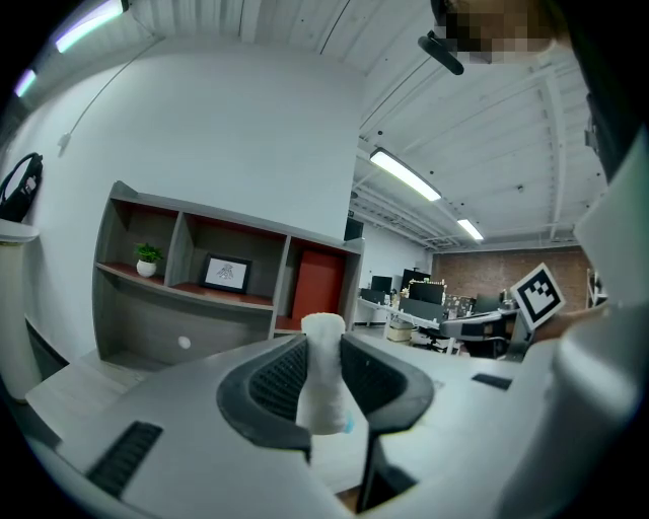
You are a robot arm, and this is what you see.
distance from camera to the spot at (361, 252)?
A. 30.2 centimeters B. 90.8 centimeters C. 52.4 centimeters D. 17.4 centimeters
C. 52.4 centimeters
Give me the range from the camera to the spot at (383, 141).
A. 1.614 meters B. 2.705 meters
A. 1.614 meters
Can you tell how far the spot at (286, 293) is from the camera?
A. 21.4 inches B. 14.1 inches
A. 21.4 inches
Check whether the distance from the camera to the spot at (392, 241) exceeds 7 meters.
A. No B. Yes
A. No
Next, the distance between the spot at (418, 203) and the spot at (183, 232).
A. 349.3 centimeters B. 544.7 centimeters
A. 349.3 centimeters
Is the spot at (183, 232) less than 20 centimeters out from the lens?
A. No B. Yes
A. No
